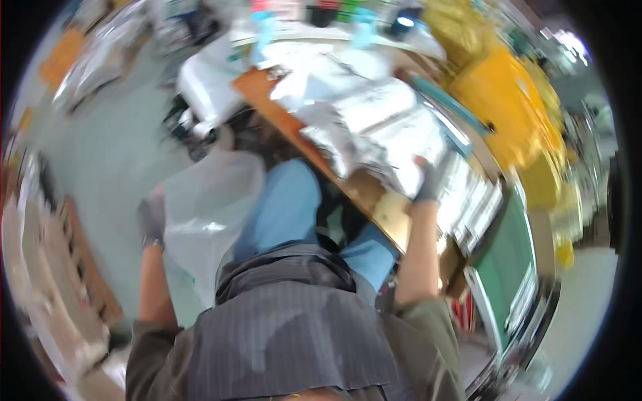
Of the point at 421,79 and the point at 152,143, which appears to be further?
the point at 152,143

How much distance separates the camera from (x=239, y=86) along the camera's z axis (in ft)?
1.70

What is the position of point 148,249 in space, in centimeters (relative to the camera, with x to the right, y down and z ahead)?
(-29.4, 8.4, 27.6)

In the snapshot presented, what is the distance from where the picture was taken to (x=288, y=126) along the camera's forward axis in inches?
19.65

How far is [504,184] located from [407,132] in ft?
1.72

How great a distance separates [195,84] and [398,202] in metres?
0.92

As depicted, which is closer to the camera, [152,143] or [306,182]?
[306,182]

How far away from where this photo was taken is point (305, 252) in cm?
44.0

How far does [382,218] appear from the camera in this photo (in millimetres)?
497

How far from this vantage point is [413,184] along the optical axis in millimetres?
375

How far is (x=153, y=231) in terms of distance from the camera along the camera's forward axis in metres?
0.31

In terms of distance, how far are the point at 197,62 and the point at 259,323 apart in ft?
3.31

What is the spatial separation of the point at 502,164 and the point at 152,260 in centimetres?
103.9

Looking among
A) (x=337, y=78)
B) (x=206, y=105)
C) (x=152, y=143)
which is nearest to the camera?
(x=337, y=78)

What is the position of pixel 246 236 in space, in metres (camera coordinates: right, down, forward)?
(-0.160, 0.083, 0.488)

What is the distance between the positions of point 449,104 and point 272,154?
2.812 feet

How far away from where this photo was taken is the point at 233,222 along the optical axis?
541mm

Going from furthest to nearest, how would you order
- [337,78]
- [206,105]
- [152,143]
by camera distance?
[152,143] > [206,105] > [337,78]

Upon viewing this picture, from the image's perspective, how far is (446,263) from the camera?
19.56 inches

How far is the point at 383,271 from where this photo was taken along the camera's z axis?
515mm

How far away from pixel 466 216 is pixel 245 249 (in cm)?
64.3

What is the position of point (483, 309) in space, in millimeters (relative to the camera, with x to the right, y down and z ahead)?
(568, 351, 421)
